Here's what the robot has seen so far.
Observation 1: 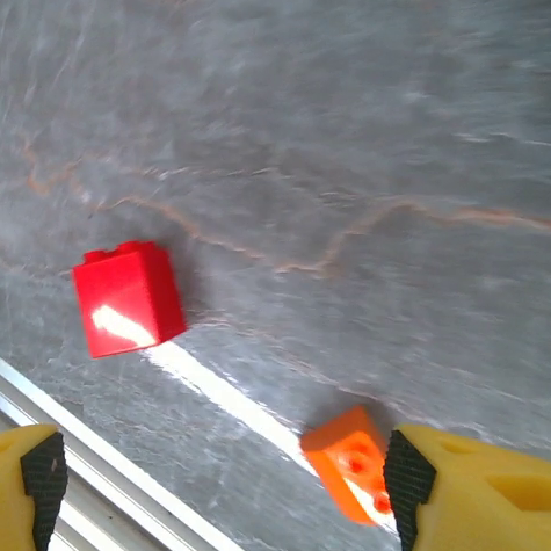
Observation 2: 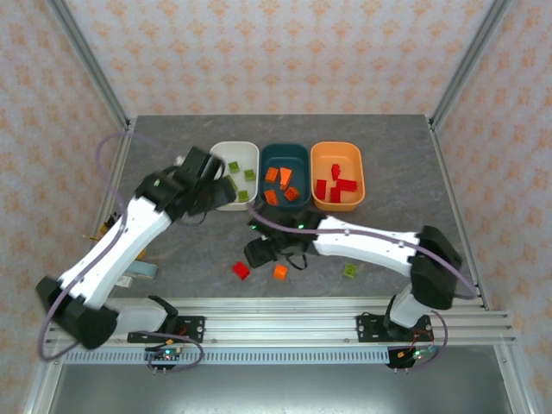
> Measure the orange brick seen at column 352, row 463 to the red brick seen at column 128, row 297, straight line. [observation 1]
I'd say 103 millimeters.
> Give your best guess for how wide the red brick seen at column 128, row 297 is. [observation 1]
Something like 43 millimeters.
